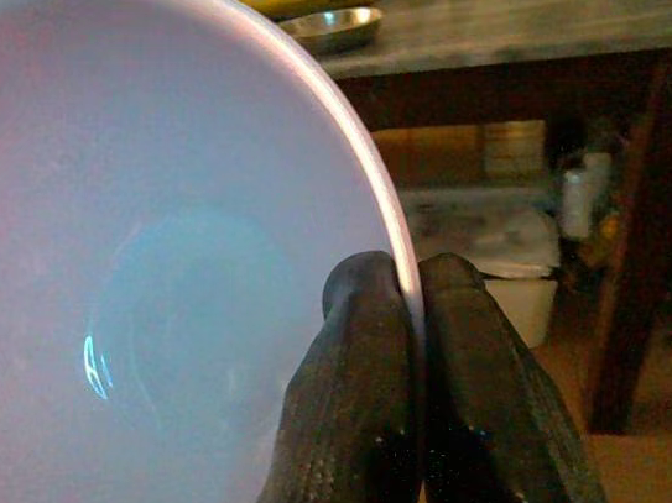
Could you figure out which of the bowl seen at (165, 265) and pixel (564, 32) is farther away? Pixel (564, 32)
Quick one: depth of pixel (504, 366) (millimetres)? About 64 millimetres
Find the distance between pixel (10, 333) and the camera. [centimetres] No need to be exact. About 14 centimetres
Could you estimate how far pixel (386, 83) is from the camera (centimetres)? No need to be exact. About 59 centimetres
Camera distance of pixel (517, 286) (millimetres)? About 956 millimetres
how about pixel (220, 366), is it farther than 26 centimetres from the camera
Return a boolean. False
